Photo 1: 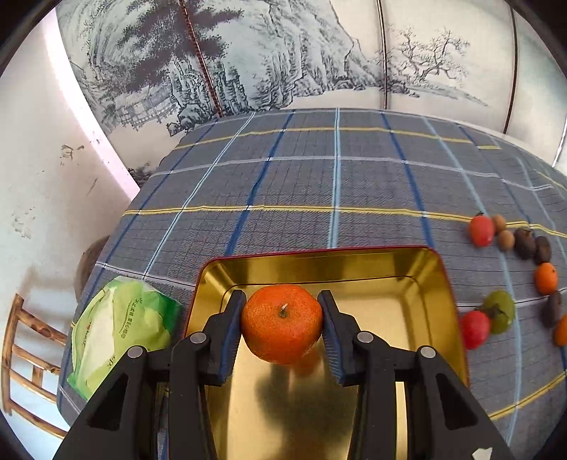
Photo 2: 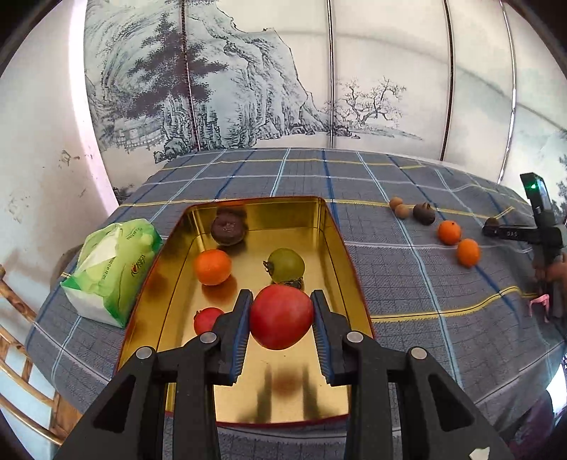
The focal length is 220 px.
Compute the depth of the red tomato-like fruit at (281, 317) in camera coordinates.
Its depth is about 95 millimeters.
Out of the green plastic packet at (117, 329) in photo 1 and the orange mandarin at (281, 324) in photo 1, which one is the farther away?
Probably the green plastic packet.
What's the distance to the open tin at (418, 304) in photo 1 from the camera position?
That's 146 millimeters.
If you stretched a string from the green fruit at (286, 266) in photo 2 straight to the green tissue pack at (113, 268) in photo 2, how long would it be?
Straight line: 174 millimeters.
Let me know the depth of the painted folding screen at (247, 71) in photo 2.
Somewhere near 555 millimeters.
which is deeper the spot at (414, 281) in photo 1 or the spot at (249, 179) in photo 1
Probably the spot at (249, 179) in photo 1.
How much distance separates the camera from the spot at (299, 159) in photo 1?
Somewhere near 303 millimeters.
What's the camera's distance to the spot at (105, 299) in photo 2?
Approximately 149 millimeters.
